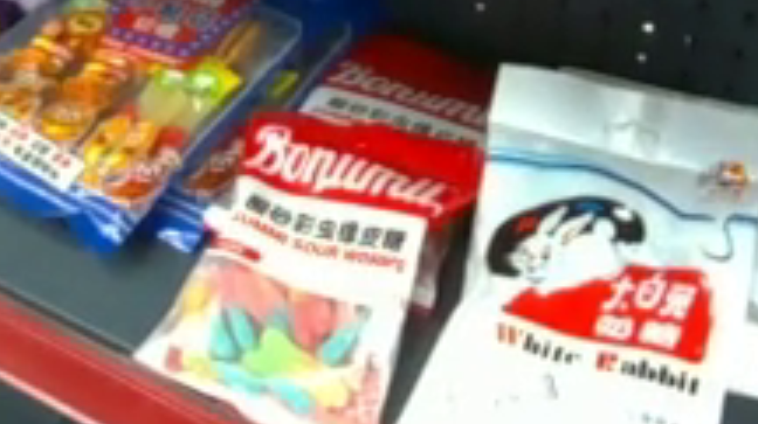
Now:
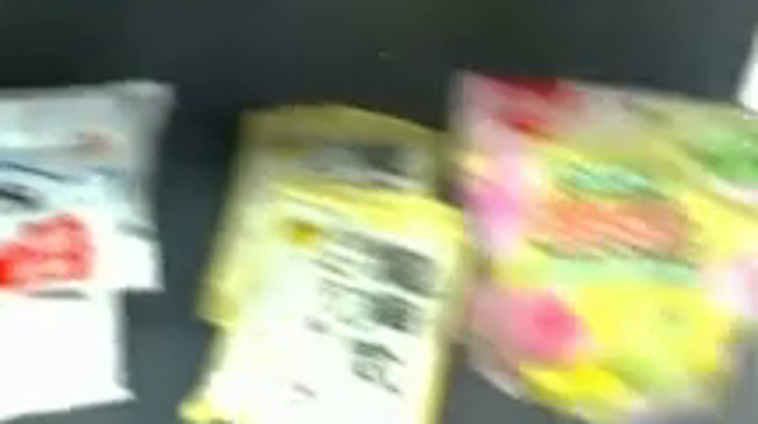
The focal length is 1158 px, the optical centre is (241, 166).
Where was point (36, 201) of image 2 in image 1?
[647, 236]
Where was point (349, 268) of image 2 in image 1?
out of view
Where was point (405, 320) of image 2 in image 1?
out of view
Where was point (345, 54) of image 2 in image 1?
out of view
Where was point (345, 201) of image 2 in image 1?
out of view
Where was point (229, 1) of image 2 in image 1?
out of view
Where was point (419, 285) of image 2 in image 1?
out of view
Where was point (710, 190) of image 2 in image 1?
out of view
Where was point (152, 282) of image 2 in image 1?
out of view
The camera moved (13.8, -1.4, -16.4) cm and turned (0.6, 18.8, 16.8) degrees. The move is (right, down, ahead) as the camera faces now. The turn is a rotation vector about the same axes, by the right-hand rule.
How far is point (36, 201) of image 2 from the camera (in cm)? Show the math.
Same point in image 1: (647, 236)
Lens distortion: small
Corrected for the turn = (647, 236) rotated by (-0.6, -18.8, -16.8) degrees = (261, 184)
Disparity in x = 261 - 36 = 225 px
Pixels from centre = 261 - 241 = 20 px
Depth = (focal length · move right - pixels from centre · move ahead) / disparity = (1158 · 13.8 - 20 · (-16.4)) / 225 = (15980.4 - (-328)) / 225 = 16308.4 / 225 = 72.5 cm
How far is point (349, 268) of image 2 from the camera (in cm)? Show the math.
Same point in image 1: out of view, so can't triangulate
Depth ≈ 73.5 cm
